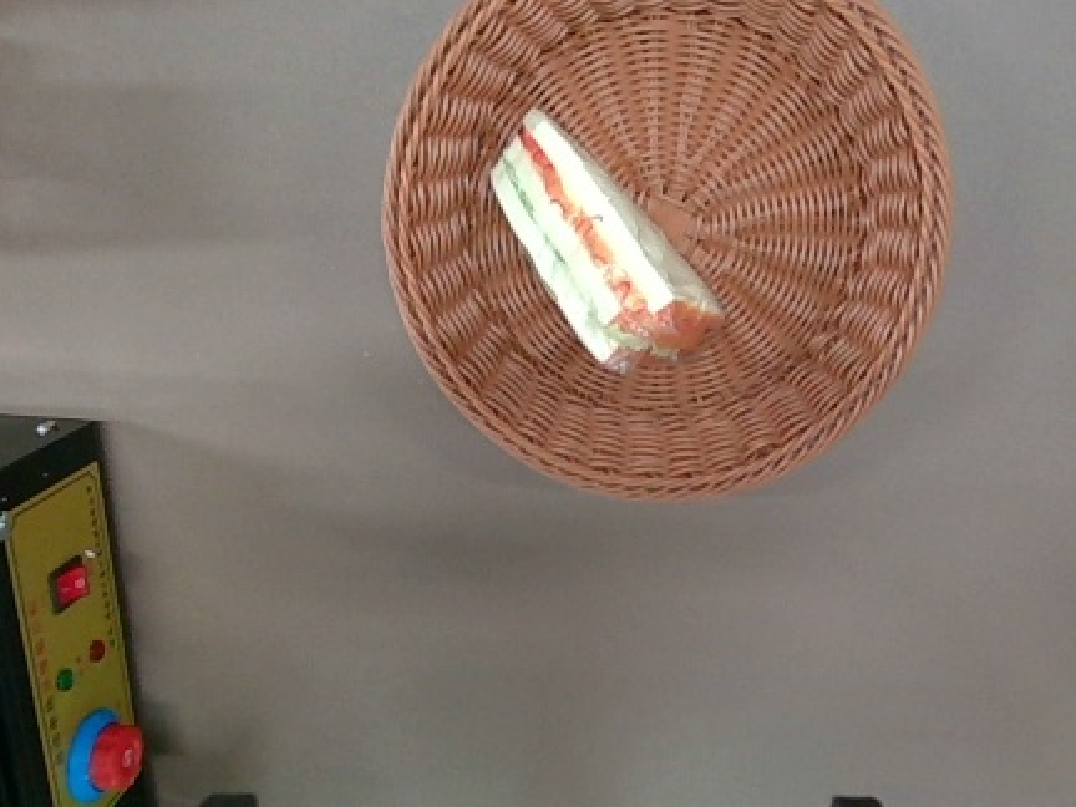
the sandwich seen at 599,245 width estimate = 6 cm.
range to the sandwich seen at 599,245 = 46 cm.
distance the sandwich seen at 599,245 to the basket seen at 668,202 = 9 cm.
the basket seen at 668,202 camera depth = 52 cm.
